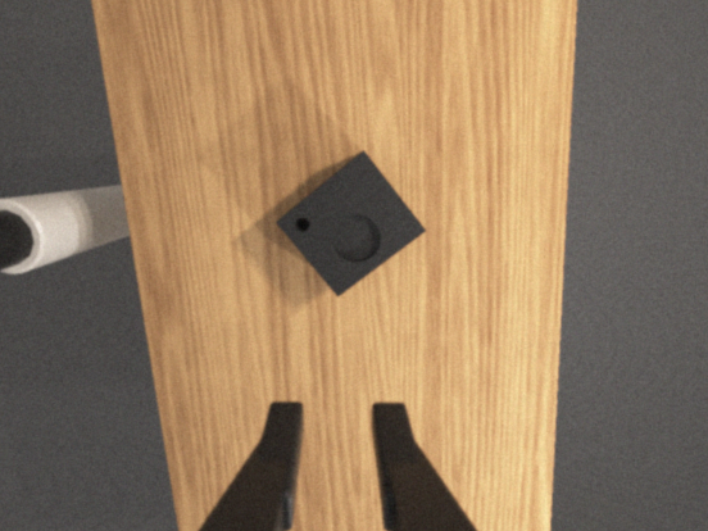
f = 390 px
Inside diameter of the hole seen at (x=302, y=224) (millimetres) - 15 mm
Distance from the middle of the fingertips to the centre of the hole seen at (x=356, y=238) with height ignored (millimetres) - 21 mm
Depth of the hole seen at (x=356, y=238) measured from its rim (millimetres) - 7 mm
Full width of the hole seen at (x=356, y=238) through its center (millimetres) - 51 mm
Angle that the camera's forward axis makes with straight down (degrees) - 16°
